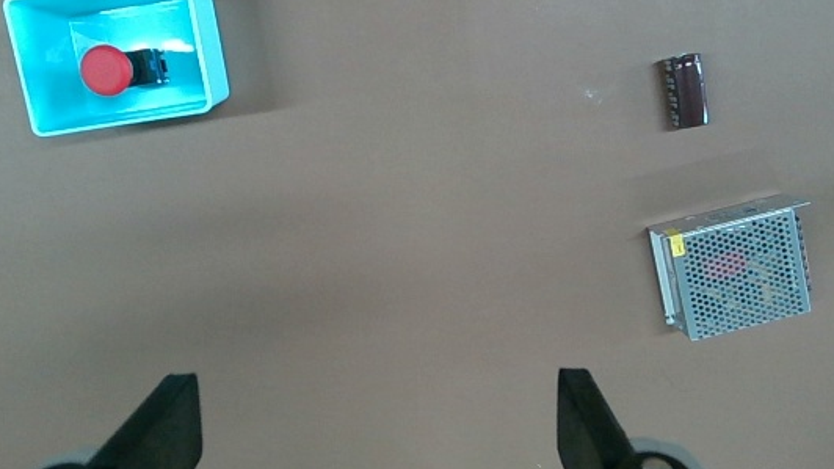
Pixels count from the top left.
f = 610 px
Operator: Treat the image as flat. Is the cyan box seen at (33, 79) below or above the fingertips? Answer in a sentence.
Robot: The cyan box seen at (33, 79) appears above the fingertips in the image.
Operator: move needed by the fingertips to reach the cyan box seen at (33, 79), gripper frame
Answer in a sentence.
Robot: The three-part move needed to put the fingertips on the cyan box seen at (33, 79) is 11.6 in left, 3.7 in up and 12.6 in forward.
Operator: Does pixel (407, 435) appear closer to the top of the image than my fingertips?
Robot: No.
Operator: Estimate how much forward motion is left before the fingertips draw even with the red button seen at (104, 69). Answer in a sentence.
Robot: The along-axis distance from the fingertips to the red button seen at (104, 69) works out to 11.8 in.
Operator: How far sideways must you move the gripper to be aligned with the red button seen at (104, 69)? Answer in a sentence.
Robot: Laterally, the red button seen at (104, 69) lies away from the gripper tips by 9.0 in left.
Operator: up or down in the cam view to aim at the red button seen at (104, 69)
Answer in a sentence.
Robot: Going by the hand-eye camera, the hand must shift toward the red button seen at (104, 69) up.
